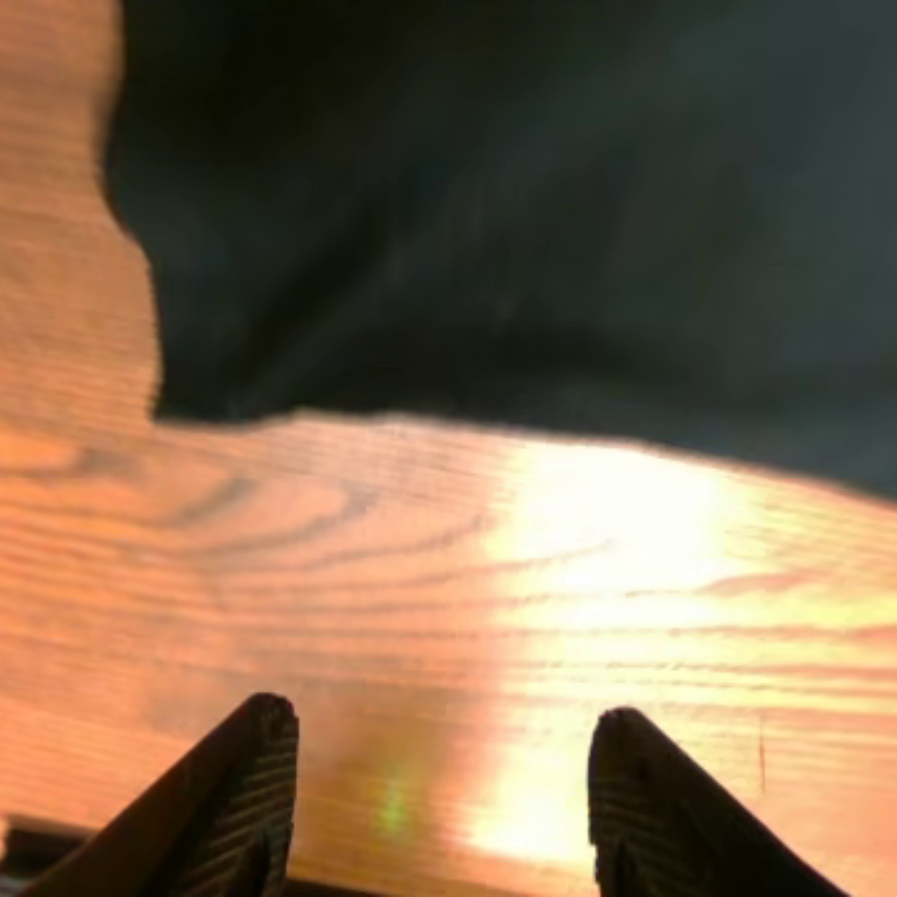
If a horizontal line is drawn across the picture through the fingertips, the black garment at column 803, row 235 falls above it.
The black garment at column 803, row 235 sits 11.8 cm from the gripper's fingertips.
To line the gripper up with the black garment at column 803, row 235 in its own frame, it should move 6.9 cm right and 4.1 cm up.
